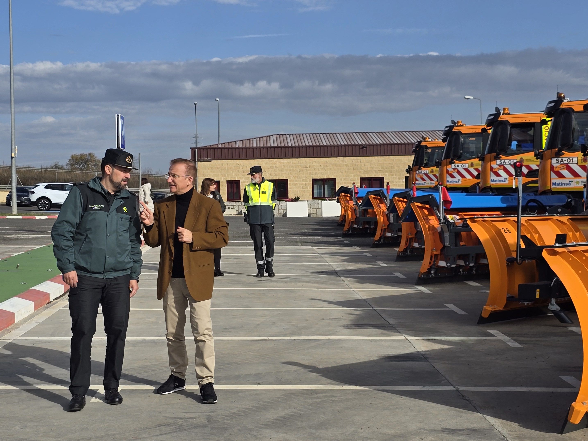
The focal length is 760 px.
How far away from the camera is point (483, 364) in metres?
6.84

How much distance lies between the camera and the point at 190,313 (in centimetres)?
592

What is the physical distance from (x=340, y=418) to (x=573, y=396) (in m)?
1.89

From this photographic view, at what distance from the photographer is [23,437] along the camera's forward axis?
4.79m

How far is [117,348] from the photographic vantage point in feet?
18.6

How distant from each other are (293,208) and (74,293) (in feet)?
122

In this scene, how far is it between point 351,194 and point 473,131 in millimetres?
6670

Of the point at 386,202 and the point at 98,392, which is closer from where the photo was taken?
the point at 98,392

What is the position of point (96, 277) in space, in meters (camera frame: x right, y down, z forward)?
(-1.46, 0.42, 5.60)

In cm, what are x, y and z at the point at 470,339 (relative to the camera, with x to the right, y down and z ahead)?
(183, 124, 794)

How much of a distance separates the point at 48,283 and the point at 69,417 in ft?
21.1

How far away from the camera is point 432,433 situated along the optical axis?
192 inches

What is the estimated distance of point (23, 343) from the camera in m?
7.74

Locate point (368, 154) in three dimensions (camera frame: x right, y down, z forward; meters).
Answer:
(4.95, -4.42, 50.74)

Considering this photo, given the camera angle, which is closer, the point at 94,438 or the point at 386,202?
the point at 94,438

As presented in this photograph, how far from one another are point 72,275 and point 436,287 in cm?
767

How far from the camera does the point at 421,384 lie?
615cm

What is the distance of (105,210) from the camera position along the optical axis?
5664mm

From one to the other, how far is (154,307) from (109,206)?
4.62 m

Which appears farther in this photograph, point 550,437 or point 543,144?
point 543,144

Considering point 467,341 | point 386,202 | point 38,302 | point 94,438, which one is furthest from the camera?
point 386,202

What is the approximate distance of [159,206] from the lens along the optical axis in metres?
5.98

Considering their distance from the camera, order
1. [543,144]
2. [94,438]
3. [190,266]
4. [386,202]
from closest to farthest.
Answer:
1. [94,438]
2. [190,266]
3. [543,144]
4. [386,202]
